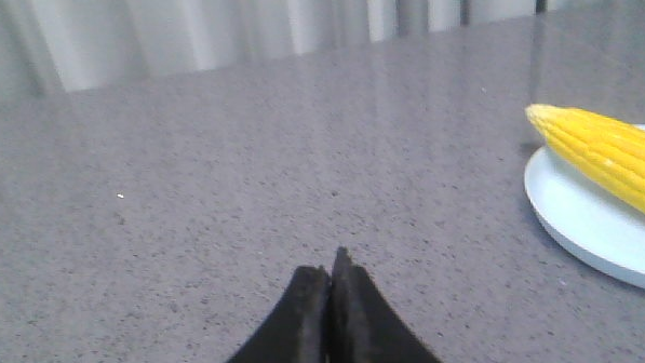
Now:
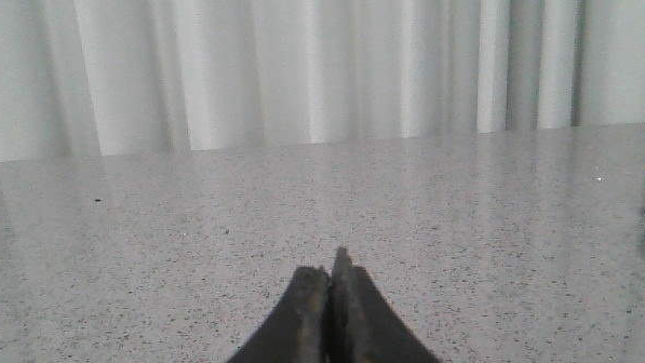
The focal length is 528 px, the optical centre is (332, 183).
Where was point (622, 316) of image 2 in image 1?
[501, 291]
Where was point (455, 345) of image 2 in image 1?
hidden
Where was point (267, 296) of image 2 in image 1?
[172, 313]
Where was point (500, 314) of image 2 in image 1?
[396, 305]
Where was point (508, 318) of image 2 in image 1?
[403, 308]
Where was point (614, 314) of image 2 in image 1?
[494, 291]
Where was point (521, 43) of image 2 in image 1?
out of view
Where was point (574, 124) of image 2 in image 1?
[464, 23]
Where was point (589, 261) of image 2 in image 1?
[474, 224]
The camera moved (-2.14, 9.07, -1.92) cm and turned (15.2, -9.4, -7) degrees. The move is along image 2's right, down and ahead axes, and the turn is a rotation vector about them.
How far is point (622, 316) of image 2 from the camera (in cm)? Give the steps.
Same point in image 1: (501, 291)
Lens distortion: small
Corrected for the turn = (501, 291) rotated by (-15.2, 9.4, 7) degrees = (601, 494)
Shift in y = 494 - 316 = 178 px
Pixels from centre = 494 - 183 = 311 px
Depth = (focal length * move down - pixels from centre * move ahead) / shift = (528 * 9.07 - 311 * (-1.92)) / 178 = (4788.96 - (-597.12)) / 178 = 5386.08 / 178 = 30.3 cm
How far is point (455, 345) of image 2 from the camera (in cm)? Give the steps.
Same point in image 1: hidden, so can't triangulate
Depth by eye ~ 28.4 cm
